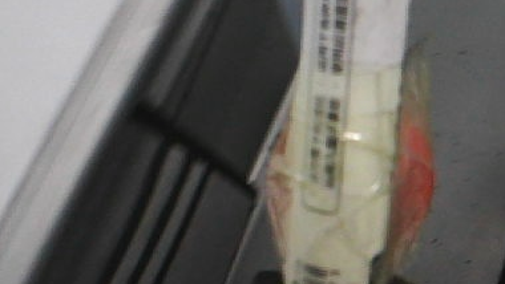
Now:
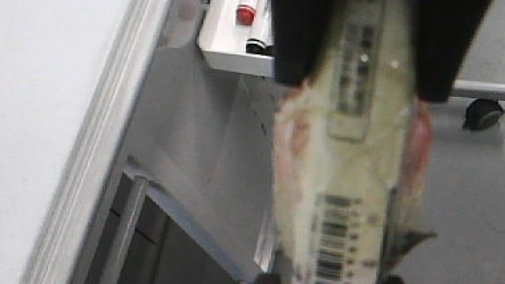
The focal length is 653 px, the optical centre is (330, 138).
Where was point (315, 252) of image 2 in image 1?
moved
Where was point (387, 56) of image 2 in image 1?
moved
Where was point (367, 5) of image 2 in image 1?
moved
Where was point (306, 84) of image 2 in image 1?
moved
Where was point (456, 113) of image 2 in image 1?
out of view
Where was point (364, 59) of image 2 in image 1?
moved
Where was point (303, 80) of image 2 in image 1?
moved
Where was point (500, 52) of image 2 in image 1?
out of view
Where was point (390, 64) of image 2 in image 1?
moved
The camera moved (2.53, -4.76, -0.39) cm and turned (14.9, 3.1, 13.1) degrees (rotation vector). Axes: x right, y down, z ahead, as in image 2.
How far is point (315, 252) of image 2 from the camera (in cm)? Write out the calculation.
In image 1: it moved, so can't triangulate
Estimated depth ≈ 10.0 cm
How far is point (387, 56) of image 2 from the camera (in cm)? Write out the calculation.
In image 1: it moved, so can't triangulate
Estimated depth ≈ 9.4 cm
